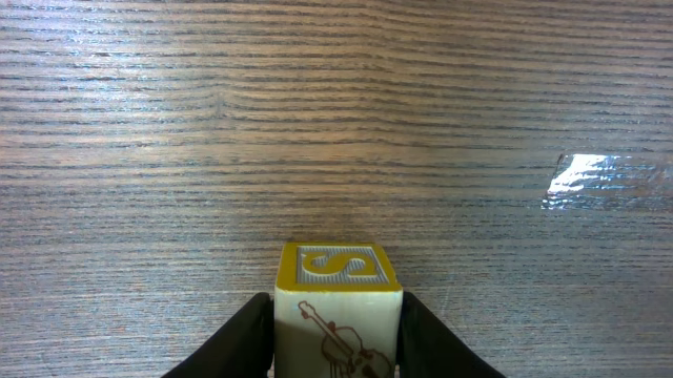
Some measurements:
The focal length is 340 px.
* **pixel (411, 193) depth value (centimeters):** 10.4
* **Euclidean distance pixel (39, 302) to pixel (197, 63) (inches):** 3.5
